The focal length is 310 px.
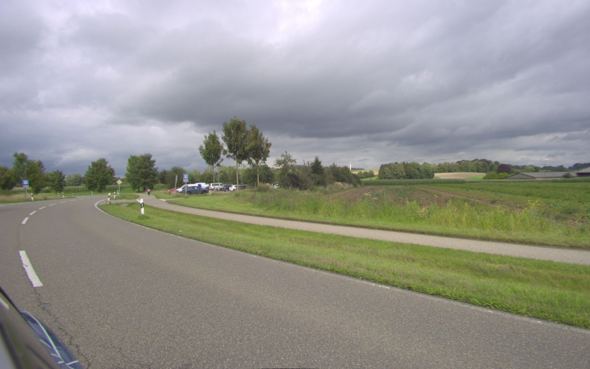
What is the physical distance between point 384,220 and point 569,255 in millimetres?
6636

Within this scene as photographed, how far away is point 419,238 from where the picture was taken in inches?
376

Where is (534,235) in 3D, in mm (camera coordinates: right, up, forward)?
(7299, -1512, 9166)

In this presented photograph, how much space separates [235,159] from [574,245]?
2352cm

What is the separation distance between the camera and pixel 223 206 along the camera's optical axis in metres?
24.0

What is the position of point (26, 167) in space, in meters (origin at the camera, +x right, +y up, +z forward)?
(-44.13, 2.64, 51.31)

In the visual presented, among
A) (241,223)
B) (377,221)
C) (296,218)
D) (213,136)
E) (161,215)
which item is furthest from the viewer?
(213,136)

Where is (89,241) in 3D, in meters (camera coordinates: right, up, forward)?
(-5.92, -1.67, 9.04)

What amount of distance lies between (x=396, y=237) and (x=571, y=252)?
163 inches

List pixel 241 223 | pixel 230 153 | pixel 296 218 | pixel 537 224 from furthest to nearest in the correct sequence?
pixel 230 153 → pixel 296 218 → pixel 241 223 → pixel 537 224

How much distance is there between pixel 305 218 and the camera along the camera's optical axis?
594 inches

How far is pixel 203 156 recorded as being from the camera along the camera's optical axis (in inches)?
1324

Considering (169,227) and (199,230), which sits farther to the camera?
(169,227)

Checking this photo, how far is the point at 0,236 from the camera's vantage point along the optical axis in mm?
10194

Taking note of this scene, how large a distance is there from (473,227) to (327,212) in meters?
6.80

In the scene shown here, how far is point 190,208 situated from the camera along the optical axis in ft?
84.8

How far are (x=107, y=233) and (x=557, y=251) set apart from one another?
13569 mm

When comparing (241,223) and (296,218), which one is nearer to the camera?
(241,223)

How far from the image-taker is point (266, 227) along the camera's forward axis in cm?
1212

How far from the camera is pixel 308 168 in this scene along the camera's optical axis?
52.0m

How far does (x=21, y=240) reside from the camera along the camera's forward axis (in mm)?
9433

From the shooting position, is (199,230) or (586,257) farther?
(199,230)

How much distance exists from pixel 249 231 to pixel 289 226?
214cm
